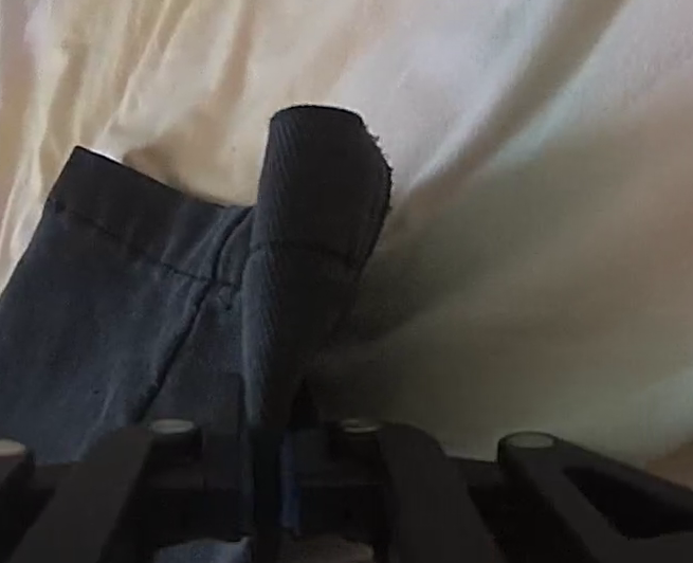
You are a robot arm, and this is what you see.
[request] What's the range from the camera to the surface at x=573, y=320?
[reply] approx. 13.3 cm
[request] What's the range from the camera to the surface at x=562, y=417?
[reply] approx. 13.1 cm
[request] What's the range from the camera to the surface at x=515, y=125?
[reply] approx. 15.8 cm
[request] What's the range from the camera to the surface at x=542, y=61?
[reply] approx. 15.6 cm
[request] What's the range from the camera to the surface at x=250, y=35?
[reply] approx. 26.8 cm
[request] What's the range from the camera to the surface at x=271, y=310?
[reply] approx. 12.1 cm
